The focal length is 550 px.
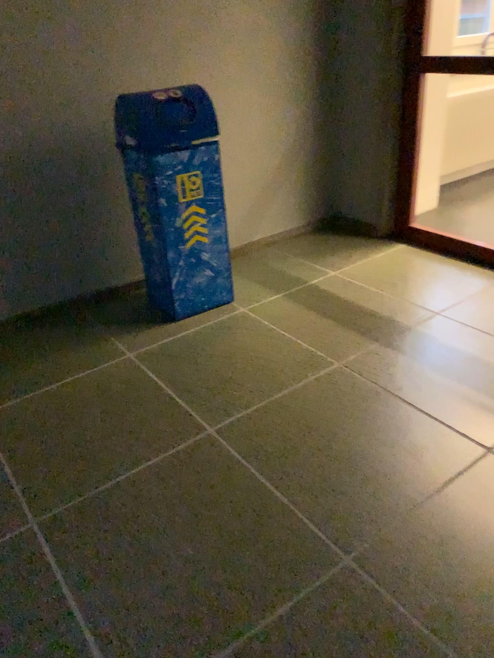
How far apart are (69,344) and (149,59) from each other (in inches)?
60.3

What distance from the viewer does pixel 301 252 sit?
3.61 metres

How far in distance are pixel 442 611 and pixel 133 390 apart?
144 centimetres

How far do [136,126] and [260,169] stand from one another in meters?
1.22

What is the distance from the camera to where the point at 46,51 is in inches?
100

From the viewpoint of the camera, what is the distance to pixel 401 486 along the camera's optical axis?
5.79 ft

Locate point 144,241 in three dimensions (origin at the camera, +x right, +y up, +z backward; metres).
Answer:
(-0.53, 0.42, -2.86)

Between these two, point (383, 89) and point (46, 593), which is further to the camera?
point (383, 89)

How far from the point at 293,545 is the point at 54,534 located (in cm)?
74

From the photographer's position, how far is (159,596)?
4.87ft

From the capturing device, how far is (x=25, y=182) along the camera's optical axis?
270cm

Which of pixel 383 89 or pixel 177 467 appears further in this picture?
pixel 383 89

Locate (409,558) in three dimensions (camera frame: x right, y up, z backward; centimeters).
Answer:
(46, -66, -152)

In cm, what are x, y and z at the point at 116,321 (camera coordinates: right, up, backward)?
(-69, 0, -291)

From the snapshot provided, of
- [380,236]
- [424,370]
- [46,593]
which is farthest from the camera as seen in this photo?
[380,236]

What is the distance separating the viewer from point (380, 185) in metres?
3.59

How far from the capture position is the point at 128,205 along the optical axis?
2893mm

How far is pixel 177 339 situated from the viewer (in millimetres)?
2695

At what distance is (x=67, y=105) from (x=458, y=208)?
2827mm

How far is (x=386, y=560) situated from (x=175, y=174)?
185 cm

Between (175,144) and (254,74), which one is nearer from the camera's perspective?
(175,144)

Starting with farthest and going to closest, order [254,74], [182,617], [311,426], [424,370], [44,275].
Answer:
[254,74]
[44,275]
[424,370]
[311,426]
[182,617]

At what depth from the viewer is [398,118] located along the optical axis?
334 cm
